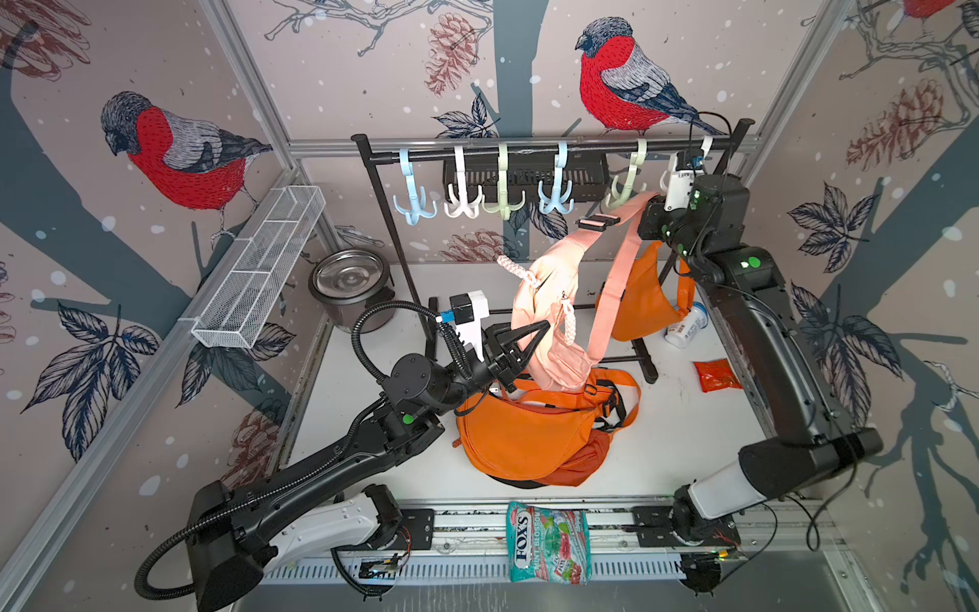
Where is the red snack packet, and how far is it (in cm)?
(714, 375), 94.5 cm
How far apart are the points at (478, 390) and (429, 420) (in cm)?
7.7
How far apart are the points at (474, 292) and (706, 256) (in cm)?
32.0
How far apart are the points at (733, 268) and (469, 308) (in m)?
0.338
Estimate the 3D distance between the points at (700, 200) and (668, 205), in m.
0.103
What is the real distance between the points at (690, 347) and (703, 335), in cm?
6.0
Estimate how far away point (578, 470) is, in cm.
79.3
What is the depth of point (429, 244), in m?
1.234
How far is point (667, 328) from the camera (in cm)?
102.9
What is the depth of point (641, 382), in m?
0.961
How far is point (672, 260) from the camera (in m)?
0.837
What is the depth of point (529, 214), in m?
1.148
